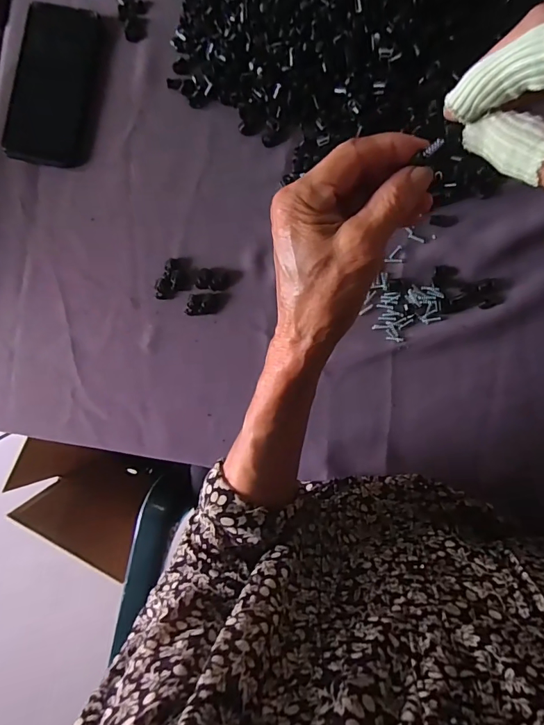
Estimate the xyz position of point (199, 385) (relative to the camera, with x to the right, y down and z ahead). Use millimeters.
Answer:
(-70, 20, 423)

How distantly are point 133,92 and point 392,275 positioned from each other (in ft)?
1.055

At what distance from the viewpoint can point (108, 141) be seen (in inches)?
16.96

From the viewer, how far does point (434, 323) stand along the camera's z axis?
382 millimetres

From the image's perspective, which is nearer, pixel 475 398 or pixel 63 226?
pixel 475 398

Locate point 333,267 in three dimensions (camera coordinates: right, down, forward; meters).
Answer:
(0.030, -0.047, 0.205)

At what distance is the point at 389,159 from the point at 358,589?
10.04 inches

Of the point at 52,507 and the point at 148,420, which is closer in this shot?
the point at 148,420

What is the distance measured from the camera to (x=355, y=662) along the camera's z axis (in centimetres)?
21.2

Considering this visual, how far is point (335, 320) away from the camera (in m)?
0.219

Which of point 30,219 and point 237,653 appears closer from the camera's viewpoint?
point 237,653

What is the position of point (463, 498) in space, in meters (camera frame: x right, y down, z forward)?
(0.163, 0.114, 0.361)

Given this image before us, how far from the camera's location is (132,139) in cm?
42.5

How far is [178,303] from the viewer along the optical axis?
424mm

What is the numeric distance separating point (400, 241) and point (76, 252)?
0.328 meters

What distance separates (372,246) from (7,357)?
16.46 inches

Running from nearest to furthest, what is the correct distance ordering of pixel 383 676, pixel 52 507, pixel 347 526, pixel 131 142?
pixel 383 676 → pixel 347 526 → pixel 131 142 → pixel 52 507

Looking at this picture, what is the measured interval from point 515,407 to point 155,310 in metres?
0.352

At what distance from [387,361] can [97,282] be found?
0.302 meters

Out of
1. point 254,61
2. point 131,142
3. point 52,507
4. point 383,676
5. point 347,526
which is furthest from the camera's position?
point 52,507

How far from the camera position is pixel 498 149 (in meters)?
0.174

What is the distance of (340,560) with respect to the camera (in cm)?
30.3

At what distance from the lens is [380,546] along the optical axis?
0.314m
